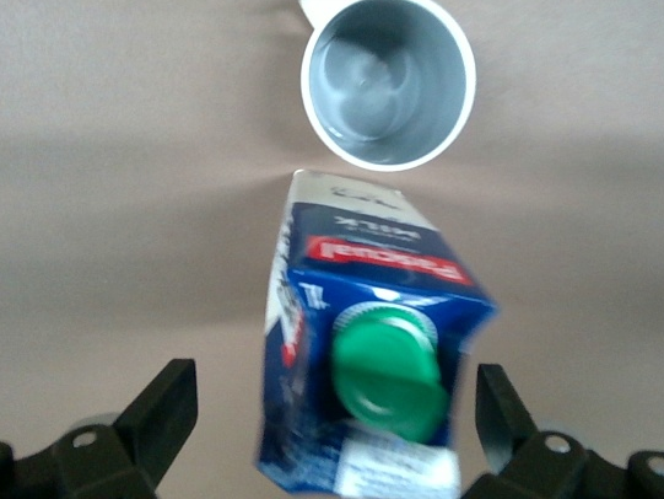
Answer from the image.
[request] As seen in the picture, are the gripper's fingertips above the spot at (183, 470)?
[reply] Yes.
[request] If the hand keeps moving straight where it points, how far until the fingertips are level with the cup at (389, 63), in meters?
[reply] Approximately 0.158 meters.
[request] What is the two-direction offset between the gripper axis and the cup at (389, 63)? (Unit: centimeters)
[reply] 2.5 centimeters right, 14.4 centimeters up.
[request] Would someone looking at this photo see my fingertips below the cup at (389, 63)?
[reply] Yes.
